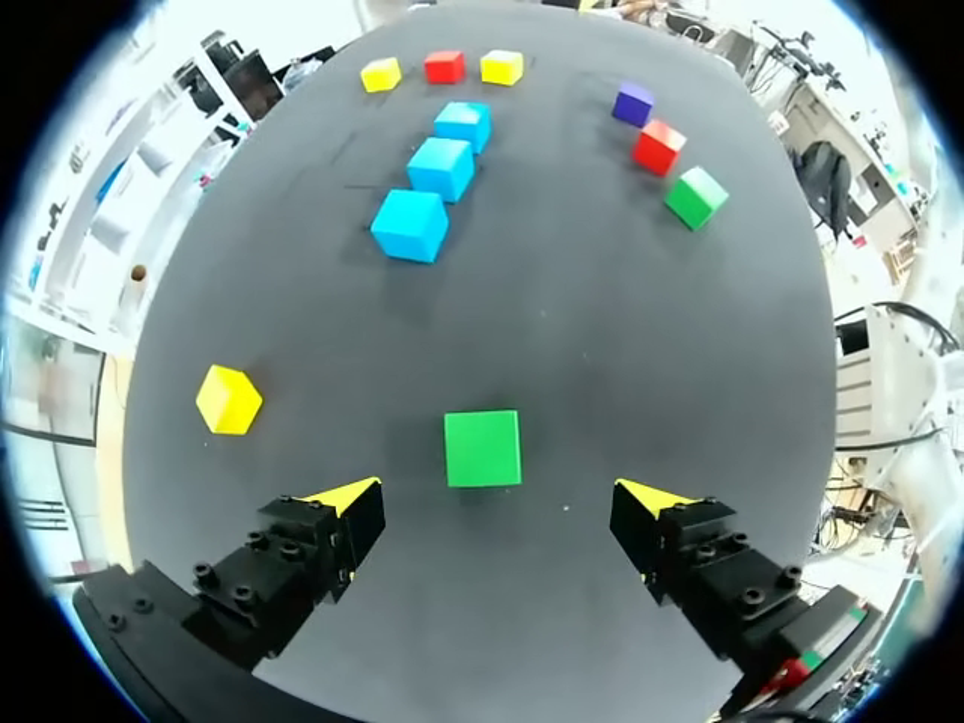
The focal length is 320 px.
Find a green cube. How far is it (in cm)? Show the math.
Pixel: (484, 458)
Edges: (480, 411), (485, 486)
Apparent size = sqrt((485 - 480)^2 + (486 - 411)^2) = 75 px
Physical size ≈ 3.1 cm
Depth = focal length * physical size / apparent size = 320 * 3.1 / 75 = 13.2 cm
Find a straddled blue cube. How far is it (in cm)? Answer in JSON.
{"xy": [410, 226], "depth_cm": 14.5}
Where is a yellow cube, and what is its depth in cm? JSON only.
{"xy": [229, 399], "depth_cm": 13.2}
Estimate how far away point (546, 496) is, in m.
0.15
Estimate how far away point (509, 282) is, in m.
0.17
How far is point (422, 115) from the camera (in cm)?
20.5
